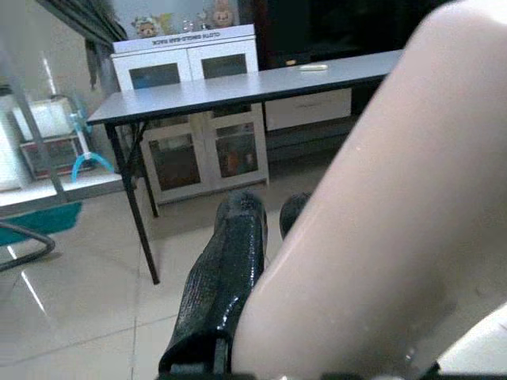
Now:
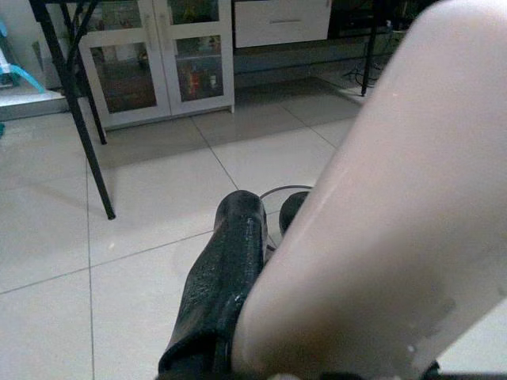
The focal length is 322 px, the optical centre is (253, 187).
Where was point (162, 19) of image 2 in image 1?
[204, 115]
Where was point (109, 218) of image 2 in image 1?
[155, 283]
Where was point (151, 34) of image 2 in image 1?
[196, 126]
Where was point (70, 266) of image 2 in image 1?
[120, 325]
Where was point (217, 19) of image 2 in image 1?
[249, 110]
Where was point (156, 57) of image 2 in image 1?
[200, 144]
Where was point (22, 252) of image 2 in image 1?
[85, 312]
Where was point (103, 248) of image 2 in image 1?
[147, 310]
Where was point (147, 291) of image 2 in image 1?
hidden
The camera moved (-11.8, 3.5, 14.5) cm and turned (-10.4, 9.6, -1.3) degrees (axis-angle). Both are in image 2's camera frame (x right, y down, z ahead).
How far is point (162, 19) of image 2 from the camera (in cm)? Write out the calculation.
Same point in image 1: (204, 115)
Lens distortion: small
Corrected for the turn = (204, 115) rotated by (10.4, -9.6, 1.3) degrees = (144, 44)
Parallax in y = 44 - 19 = 25 px
Pixels from centre = 44 - 187 = -143 px
Depth = (focal length * move down - pixels from centre * move ahead) / parallax = (322 * 3.5 - (-143) * 14.5) / 25 = (1127 - (-2073.5)) / 25 = 3200.5 / 25 = 128.0 cm
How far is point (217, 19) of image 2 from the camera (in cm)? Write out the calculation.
Same point in image 1: (249, 110)
Lens distortion: small
Corrected for the turn = (249, 110) rotated by (10.4, -9.6, 1.3) degrees = (195, 42)
Parallax in y = 42 - 19 = 23 px
Pixels from centre = 42 - 187 = -145 px
Depth = (focal length * move down - pixels from centre * move ahead) / parallax = (322 * 3.5 - (-145) * 14.5) / 23 = (1127 - (-2102.5)) / 23 = 3229.5 / 23 = 140.4 cm
